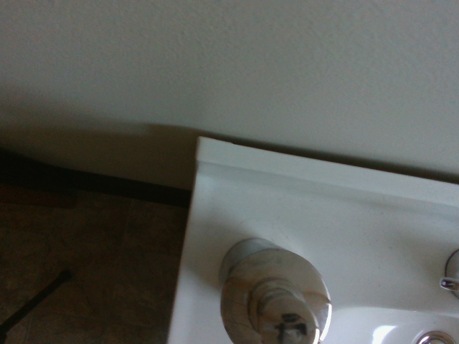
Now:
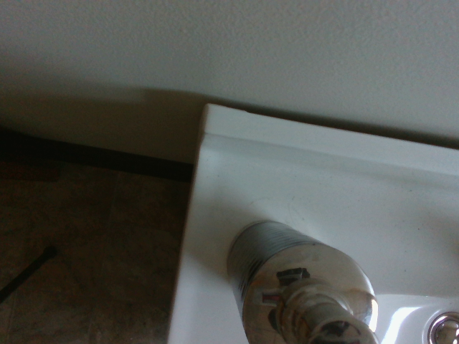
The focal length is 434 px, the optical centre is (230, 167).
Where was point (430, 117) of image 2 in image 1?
[384, 148]
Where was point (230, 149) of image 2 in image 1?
[222, 175]
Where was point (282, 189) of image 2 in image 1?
[269, 211]
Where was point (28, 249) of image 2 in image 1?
[44, 272]
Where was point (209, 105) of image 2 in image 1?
[200, 138]
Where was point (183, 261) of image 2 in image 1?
[182, 273]
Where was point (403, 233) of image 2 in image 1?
[376, 251]
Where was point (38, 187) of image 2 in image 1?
[56, 213]
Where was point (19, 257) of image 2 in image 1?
[36, 280]
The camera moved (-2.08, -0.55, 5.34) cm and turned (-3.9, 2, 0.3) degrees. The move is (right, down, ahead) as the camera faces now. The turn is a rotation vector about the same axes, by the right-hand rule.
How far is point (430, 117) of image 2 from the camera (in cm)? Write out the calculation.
Match in image 1: (384, 148)
Lens distortion: small
Corrected for the turn = (384, 148) rotated by (3.9, -2, -0.3) degrees = (368, 118)
Disparity in x = 368 − 430 = -62 px
Pixels from centre = 368 − 230 = 138 px
Depth = (focal length × move right − pixels from centre × move ahead) ÷ disparity = (434 × (-2.08) − 138 × 5.34) ÷ (-62) = (-902.72 − 736.92) ÷ (-62) = -1639.64 ÷ (-62) = 26.4 cm
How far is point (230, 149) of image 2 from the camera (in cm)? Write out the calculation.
Match in image 1: (222, 175)
Lens distortion: small
Corrected for the turn = (222, 175) rotated by (3.9, -2, -0.3) degrees = (207, 146)
Disparity in x = 207 − 230 = -23 px
Pixels from centre = 207 − 230 = -23 px
Depth = (focal length × move right − pixels from centre × move ahead) ÷ disparity = (434 × (-2.08) − (-23) × 5.34) ÷ (-23) = (-902.72 − (-122.82)) ÷ (-23) = -779.9 ÷ (-23) = 33.9 cm
